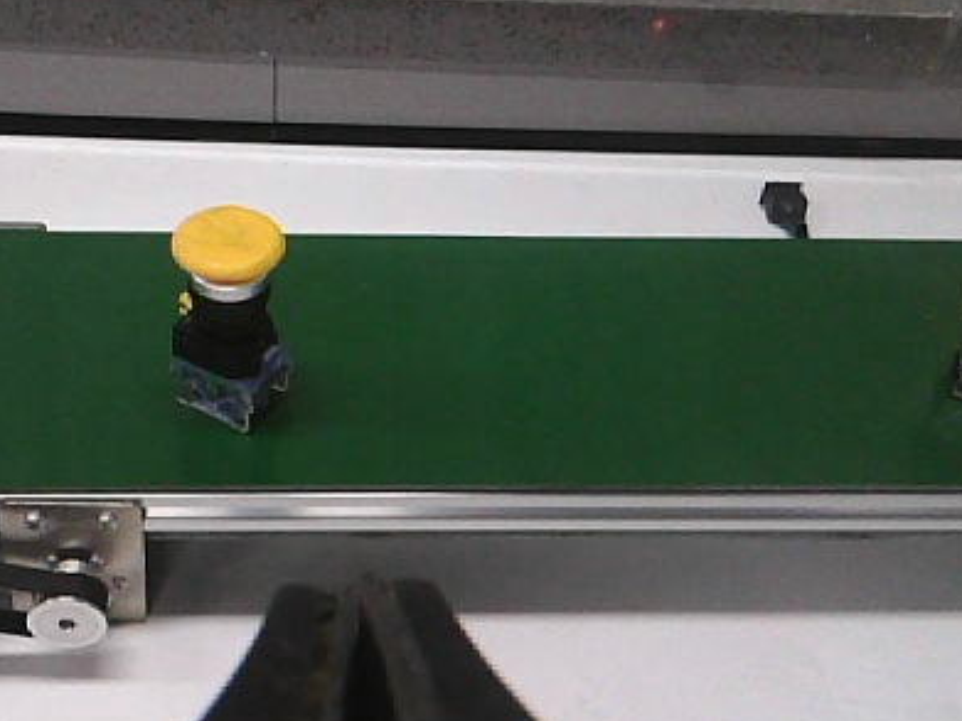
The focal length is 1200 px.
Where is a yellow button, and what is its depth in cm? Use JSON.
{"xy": [225, 244], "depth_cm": 40.8}
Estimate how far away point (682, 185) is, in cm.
69.5
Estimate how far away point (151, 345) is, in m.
0.474
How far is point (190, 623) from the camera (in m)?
0.463
